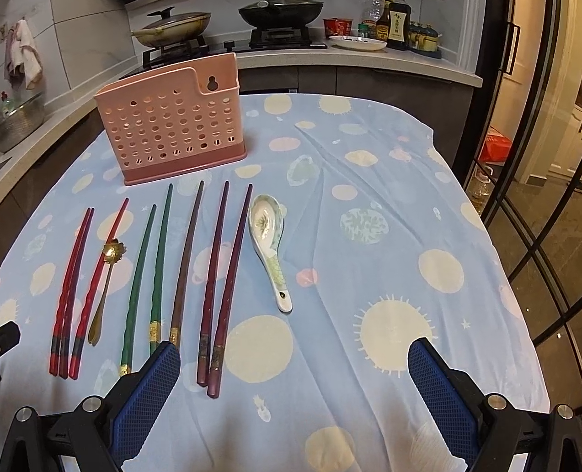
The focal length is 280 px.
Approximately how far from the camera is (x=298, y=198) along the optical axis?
0.32m

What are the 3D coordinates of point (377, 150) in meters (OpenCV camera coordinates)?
(0.128, -0.130, 0.397)

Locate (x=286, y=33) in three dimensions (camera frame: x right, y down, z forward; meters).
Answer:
(-0.020, -0.799, 0.900)

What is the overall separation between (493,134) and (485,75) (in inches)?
19.45

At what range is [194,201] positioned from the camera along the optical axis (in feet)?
1.05

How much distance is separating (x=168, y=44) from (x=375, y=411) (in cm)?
127.6

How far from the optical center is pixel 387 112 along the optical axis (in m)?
0.50

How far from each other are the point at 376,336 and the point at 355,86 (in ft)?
2.77

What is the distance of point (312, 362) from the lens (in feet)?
0.61

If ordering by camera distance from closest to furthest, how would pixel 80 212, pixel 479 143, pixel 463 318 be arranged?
pixel 463 318
pixel 80 212
pixel 479 143

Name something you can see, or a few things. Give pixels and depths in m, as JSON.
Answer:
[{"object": "gold flower spoon", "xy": [104, 285], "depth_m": 0.238}, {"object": "pink perforated utensil holder", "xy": [172, 125], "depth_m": 0.319}, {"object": "white ceramic spoon", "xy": [268, 244], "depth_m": 0.262}]

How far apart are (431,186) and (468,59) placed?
86.6 centimetres

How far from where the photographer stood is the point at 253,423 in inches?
6.16

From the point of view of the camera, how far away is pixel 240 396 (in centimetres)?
17.1

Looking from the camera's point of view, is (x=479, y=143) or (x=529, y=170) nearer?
(x=479, y=143)

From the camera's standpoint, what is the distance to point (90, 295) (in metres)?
0.23

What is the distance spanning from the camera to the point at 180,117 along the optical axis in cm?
31.3

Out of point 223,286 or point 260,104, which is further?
point 260,104
